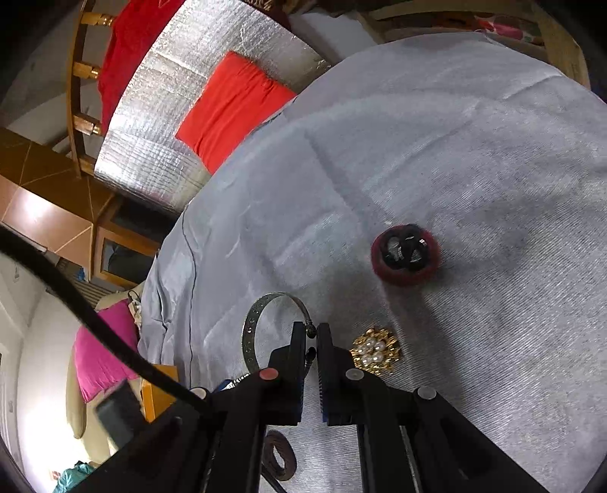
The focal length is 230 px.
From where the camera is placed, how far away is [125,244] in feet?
2.74

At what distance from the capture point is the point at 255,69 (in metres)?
0.55

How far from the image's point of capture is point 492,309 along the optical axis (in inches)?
3.82

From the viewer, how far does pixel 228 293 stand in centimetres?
34.0

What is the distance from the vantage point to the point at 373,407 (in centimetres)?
6.2

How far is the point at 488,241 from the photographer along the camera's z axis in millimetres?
110

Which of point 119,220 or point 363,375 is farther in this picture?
point 119,220

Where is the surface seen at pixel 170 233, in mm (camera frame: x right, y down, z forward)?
(-475, -119, 707)

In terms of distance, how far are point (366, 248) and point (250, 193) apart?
12.39 inches

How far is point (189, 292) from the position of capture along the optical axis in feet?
1.77

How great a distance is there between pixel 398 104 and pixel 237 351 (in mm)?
352

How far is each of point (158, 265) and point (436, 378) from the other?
85.4 centimetres

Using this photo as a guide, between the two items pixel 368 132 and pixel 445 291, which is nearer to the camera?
pixel 445 291

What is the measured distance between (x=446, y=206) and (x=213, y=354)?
13.98 inches

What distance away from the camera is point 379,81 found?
0.24m

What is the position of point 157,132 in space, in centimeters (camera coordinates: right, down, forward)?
(-62.1, -56.0, 69.8)
